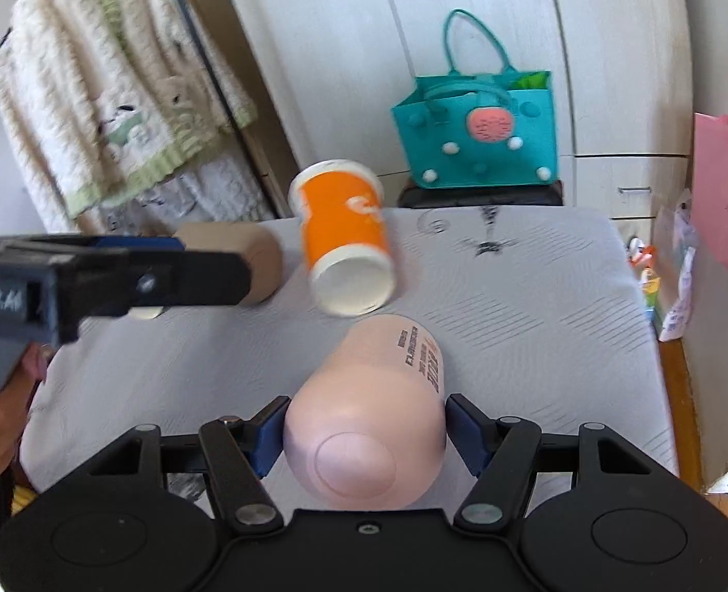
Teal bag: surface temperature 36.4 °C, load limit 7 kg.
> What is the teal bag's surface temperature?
36.4 °C
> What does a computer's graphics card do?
It processes and renders the images shown on the screen.
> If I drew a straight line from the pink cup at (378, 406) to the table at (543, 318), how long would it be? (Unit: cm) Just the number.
18
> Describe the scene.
A black gripper is at a table covered with a pale grey patterned cloth, with a pink bottle-like object between its jaws and an orange-and-white cup lying beyond it. A teal bag stands behind the table in front of white cabinet doors, and a fluffy cream garment hangs at the left. Another dark device reaches in from the left, near a brownish rounded object.
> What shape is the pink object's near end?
Rounded, with a circular outline
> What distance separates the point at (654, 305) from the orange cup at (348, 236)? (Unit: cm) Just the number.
103
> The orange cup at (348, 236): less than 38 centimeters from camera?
Yes.
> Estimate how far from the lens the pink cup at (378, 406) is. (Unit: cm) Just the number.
11
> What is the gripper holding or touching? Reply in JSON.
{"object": "pink bottle-like container", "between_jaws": true}
